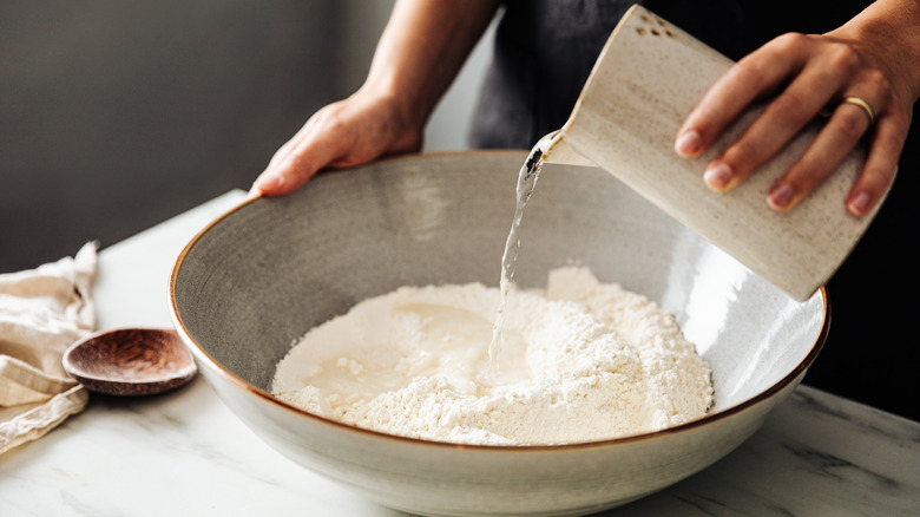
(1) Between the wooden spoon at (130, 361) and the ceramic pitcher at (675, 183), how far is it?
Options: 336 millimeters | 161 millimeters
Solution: 336 millimeters
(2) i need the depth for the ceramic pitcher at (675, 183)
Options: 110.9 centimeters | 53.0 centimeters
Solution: 53.0 centimeters
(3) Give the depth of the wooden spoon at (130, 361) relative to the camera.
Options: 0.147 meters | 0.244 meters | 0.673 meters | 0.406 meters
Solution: 0.673 meters
